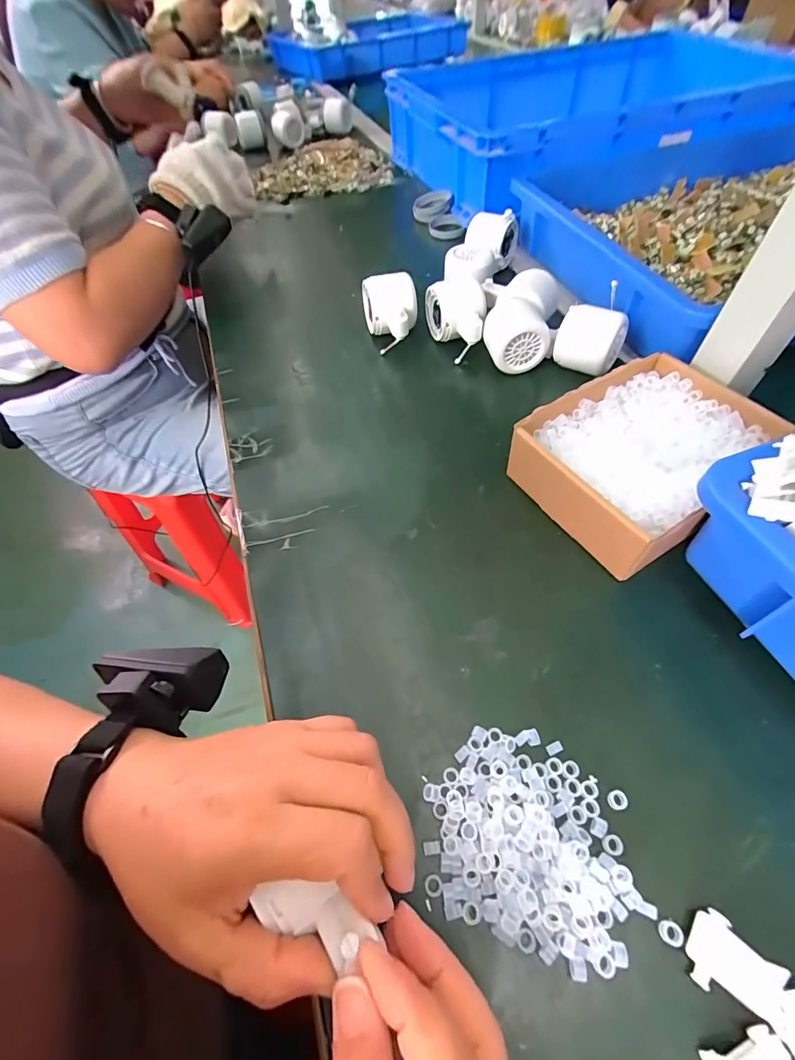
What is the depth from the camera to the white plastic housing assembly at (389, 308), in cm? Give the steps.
Opposite edges: (383, 274), (383, 354)
Actual size across the view ≈ 9.0 cm
Size in the image = 354 − 274 = 80 px
Focal length ≈ 440 px
Depth = focal length × actual size / size in the image = 440 × 9.0 / 80 = 49.5 cm
